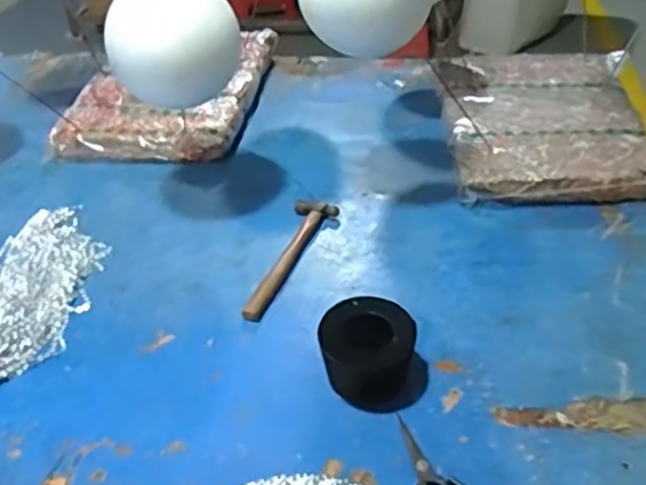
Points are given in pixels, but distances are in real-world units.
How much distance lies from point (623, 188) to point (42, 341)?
947 mm

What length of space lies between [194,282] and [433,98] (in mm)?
755

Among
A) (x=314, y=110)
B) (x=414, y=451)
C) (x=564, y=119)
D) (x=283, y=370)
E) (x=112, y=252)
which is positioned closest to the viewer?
(x=414, y=451)

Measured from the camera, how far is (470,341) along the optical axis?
2.956ft

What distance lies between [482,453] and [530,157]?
24.03 inches

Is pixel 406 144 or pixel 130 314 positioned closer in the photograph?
pixel 130 314

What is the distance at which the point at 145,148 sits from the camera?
1323mm

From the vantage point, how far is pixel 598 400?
2.656 feet

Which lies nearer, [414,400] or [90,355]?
[414,400]

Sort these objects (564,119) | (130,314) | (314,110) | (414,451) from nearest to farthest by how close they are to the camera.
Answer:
(414,451)
(130,314)
(564,119)
(314,110)

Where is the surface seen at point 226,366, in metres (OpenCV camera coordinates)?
(-0.129, 0.166, 0.901)

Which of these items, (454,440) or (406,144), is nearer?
(454,440)

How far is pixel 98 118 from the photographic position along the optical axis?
4.595 feet

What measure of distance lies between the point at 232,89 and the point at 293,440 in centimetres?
87.2

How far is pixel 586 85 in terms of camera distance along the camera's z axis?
4.583 ft

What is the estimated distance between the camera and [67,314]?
3.199 feet

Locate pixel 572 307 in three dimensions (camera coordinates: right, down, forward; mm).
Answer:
(352, 92, 942)

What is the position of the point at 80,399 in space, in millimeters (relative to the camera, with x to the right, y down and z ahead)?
(-305, 198, 854)

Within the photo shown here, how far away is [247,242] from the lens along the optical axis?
1124mm

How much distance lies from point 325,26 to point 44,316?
590mm

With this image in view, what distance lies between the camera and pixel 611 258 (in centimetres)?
103.6

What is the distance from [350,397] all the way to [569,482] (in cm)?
26.5

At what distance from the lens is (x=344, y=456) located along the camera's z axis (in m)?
0.770
